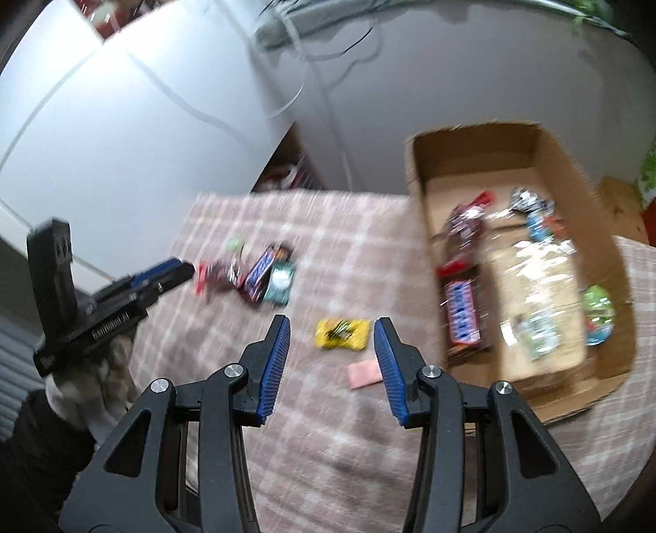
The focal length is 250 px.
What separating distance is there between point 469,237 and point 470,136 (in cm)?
12.2

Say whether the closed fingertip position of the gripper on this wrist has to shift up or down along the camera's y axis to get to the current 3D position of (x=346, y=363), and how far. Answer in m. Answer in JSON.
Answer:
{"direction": "down", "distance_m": 0.058}

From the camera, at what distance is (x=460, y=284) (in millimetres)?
181

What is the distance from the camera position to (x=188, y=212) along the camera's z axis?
0.425 m

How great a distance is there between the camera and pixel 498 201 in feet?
0.708

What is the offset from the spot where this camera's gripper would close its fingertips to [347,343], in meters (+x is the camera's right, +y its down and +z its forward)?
(0.015, 0.038, 0.084)

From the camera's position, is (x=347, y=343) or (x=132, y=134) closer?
(x=347, y=343)

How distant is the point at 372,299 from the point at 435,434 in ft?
0.604

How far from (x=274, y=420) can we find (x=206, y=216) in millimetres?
338

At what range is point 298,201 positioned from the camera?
325 mm

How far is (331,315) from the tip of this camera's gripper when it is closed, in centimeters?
11.1

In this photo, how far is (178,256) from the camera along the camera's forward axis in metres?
0.380

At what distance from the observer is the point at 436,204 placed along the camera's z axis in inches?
9.53

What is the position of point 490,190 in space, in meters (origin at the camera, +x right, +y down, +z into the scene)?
(0.173, -0.074, 0.225)

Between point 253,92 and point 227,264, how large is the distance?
499mm

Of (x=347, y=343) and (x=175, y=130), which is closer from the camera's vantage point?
(x=347, y=343)

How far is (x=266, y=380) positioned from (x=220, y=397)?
1.8cm

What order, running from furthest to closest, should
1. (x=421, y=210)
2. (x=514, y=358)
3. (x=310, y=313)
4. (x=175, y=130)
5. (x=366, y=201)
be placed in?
(x=175, y=130), (x=366, y=201), (x=310, y=313), (x=421, y=210), (x=514, y=358)

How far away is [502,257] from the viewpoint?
0.165m

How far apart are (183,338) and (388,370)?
0.313 meters

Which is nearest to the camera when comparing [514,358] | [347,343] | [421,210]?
[514,358]

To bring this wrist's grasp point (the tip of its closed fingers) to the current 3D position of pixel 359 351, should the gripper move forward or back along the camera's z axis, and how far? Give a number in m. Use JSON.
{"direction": "forward", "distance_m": 0.085}

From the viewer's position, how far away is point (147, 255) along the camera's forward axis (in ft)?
1.247

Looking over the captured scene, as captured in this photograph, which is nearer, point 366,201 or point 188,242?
point 366,201

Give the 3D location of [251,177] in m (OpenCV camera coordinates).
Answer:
(-0.198, -0.206, 0.596)

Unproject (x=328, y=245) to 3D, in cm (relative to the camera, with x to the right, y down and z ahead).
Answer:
(-0.1, -1.5, 27.7)

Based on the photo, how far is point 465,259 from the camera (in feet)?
0.564
